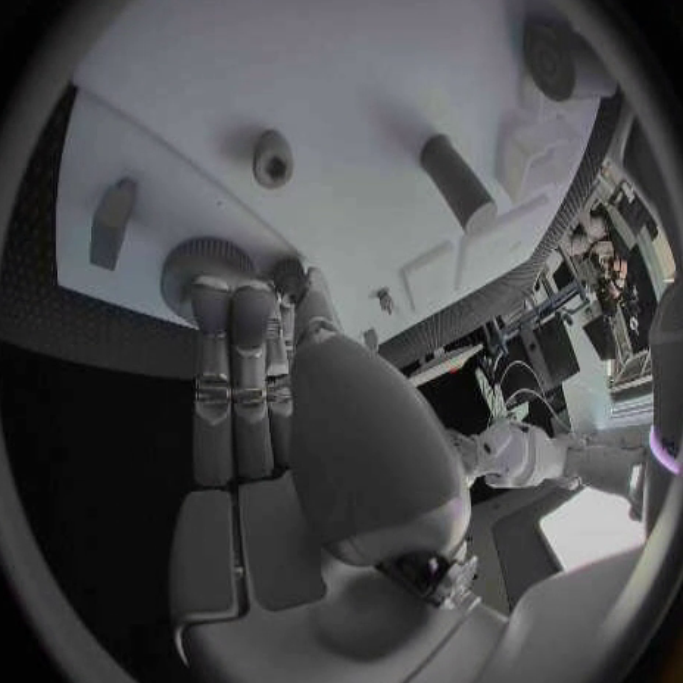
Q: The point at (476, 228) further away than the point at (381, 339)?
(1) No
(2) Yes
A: (1) No
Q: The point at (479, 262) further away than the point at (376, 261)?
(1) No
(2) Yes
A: (2) Yes
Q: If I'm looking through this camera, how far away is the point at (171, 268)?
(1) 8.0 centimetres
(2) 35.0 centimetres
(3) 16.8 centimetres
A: (1) 8.0 centimetres
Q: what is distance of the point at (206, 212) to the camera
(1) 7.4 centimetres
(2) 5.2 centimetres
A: (1) 7.4 centimetres
